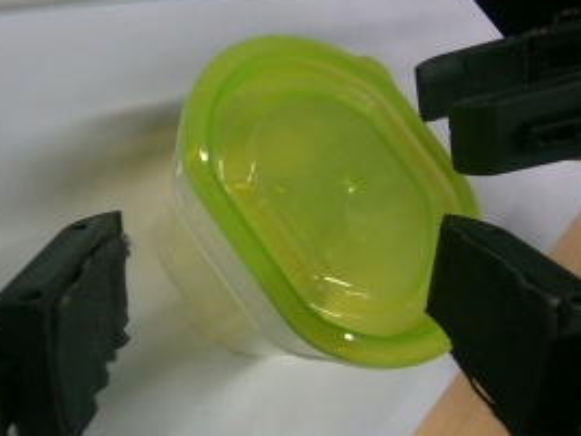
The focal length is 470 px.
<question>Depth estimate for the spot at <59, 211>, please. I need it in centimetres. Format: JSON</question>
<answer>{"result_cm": 14.7}</answer>
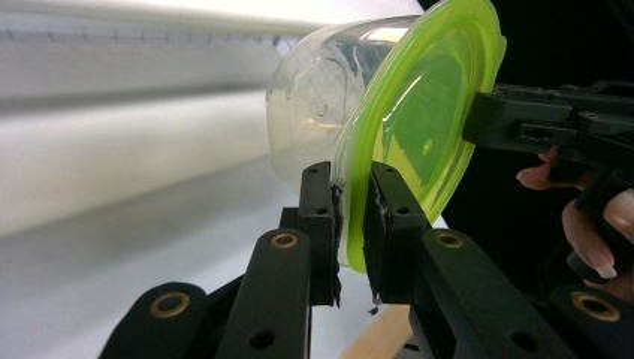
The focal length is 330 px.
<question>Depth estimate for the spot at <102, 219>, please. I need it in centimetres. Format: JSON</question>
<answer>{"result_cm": 25.2}</answer>
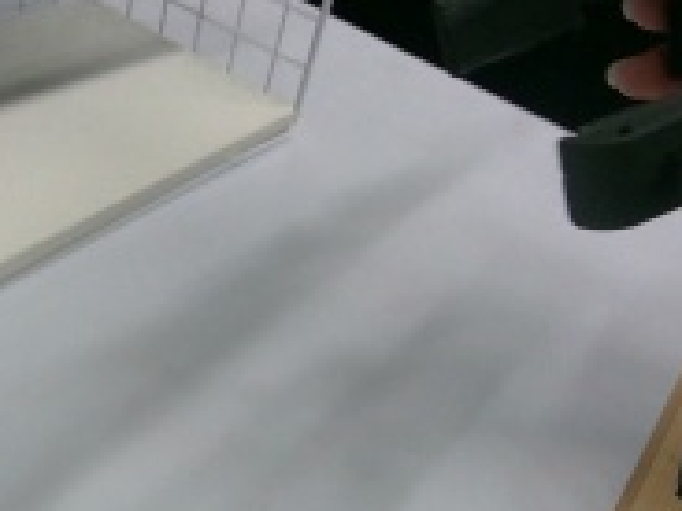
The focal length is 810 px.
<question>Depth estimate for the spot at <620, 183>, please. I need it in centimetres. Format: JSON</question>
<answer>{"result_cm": 17.0}</answer>
